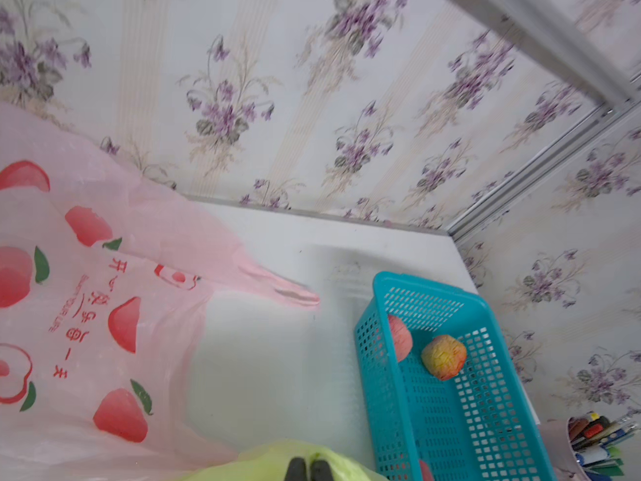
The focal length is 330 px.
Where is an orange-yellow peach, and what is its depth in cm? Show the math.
Position in the image: (445, 354)
Endpoints: (429, 372), (459, 342)
Size in pixels = sqrt((459 - 429)^2 + (372 - 342)^2) = 42 px
Actual size: about 6.7 cm
Depth = focal length * actual size / size in pixels = 330 * 6.7 / 42 = 52.6 cm
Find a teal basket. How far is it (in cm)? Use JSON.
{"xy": [461, 423], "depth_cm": 55.4}
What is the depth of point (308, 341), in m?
0.484
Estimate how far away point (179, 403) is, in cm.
36.3
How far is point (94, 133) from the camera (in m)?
0.390
